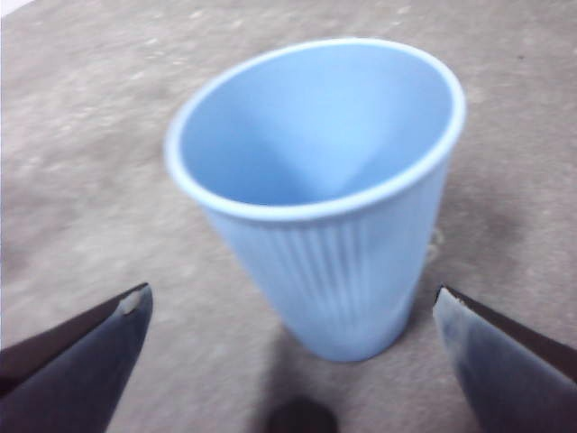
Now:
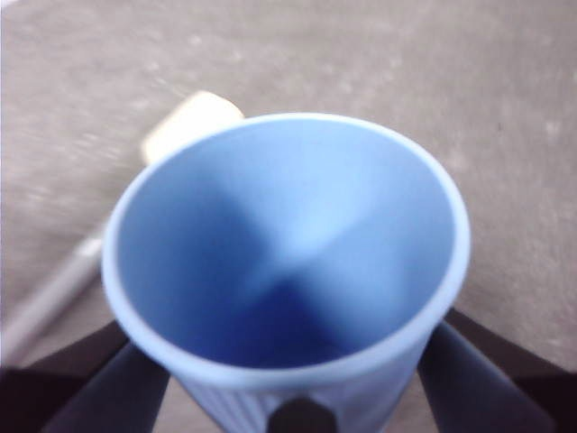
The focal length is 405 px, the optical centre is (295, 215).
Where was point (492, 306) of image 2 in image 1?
[517, 236]
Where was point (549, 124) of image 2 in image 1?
[576, 49]
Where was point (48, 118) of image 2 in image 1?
[47, 96]
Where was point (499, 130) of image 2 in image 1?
[521, 59]
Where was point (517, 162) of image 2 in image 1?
[543, 88]
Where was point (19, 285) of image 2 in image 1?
[1, 248]
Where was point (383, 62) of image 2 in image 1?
[389, 11]
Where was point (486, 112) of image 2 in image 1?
[505, 44]
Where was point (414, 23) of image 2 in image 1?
out of view
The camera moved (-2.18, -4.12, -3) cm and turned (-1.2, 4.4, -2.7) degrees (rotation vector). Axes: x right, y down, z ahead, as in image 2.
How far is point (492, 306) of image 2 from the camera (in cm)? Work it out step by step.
Match in image 1: (517, 236)
Lens distortion: small
Corrected for the turn = (517, 236) rotated by (1.2, -4.4, 2.7) degrees = (477, 236)
Disparity in y = 236 - 306 = -70 px
Pixels from centre = 236 - 215 = 21 px
Depth = (focal length * move down - pixels from centre * move ahead) / disparity = (405 * (-4.12) - 21 * (-3)) / (-70) = (-1668.6 - (-63)) / (-70) = -1605.6 / (-70) = 22.9 cm
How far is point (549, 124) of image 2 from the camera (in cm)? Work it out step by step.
Match in image 1: (576, 49)
Lens distortion: small
Corrected for the turn = (576, 49) rotated by (1.2, -4.4, 2.7) degrees = (541, 60)
Disparity in y = 60 - 124 = -64 px
Pixels from centre = 60 - 215 = -155 px
Depth = (focal length * move down - pixels from centre * move ahead) / disparity = (405 * (-4.12) - (-155) * (-3)) / (-64) = (-1668.6 - 465) / (-64) = -2133.6 / (-64) = 33.3 cm
